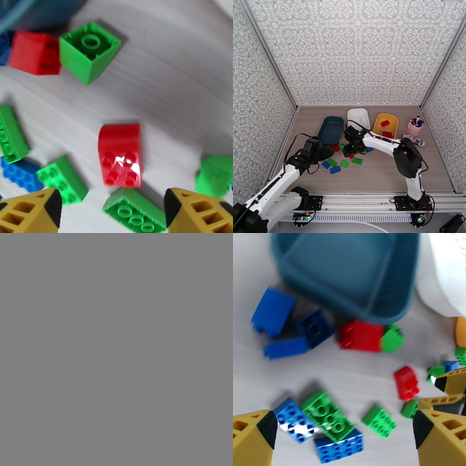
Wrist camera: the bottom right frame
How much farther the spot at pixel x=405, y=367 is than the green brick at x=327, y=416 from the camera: 3 inches.
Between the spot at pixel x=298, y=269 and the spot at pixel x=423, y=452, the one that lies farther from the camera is the spot at pixel x=298, y=269.
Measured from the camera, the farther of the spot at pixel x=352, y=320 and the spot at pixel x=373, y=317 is the spot at pixel x=352, y=320.
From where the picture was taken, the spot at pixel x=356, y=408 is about 8 inches away.
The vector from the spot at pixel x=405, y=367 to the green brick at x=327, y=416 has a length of 6 inches.
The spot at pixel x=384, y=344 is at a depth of 8 inches.
